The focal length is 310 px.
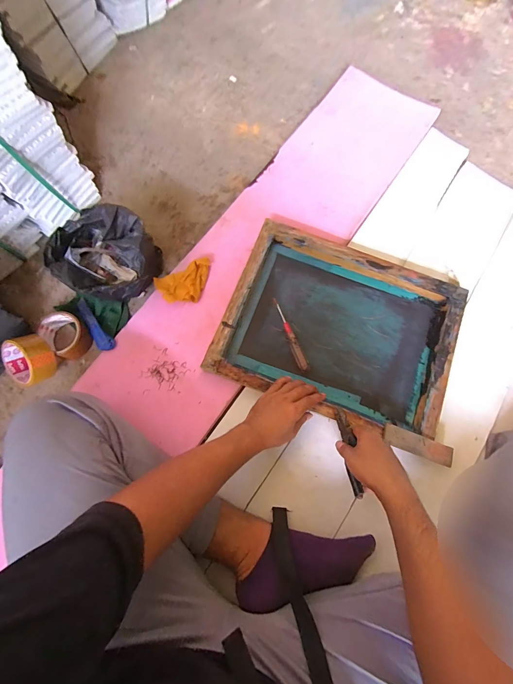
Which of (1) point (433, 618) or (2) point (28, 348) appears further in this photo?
(2) point (28, 348)

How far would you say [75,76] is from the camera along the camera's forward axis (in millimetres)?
774

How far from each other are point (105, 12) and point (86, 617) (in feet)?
3.982

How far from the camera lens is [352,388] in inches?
23.86

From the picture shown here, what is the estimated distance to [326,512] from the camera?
0.560m

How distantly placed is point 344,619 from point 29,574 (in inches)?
15.24

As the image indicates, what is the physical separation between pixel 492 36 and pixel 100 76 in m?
1.077

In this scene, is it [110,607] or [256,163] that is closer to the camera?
[110,607]

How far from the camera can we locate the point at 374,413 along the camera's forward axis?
1.974ft

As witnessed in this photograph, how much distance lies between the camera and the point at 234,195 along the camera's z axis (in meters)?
0.730

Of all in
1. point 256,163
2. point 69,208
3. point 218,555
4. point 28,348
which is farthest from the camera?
point 256,163

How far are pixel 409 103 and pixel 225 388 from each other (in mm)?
848

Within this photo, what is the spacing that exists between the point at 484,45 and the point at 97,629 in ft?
4.697

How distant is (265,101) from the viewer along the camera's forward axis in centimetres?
79.4

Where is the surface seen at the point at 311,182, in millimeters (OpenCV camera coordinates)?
(130, -378, 730)

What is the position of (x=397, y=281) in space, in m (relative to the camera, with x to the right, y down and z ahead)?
(0.299, -0.129, 0.653)

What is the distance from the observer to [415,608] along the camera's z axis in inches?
13.04

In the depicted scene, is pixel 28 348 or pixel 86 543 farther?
pixel 28 348

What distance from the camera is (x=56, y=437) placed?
0.434 meters

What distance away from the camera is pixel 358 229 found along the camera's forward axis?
0.709 meters

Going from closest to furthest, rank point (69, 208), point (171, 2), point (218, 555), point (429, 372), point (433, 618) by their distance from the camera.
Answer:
point (433, 618)
point (218, 555)
point (429, 372)
point (69, 208)
point (171, 2)

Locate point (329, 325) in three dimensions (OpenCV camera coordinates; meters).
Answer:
(0.151, -0.035, 0.636)

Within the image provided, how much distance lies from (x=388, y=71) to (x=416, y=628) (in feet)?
3.809
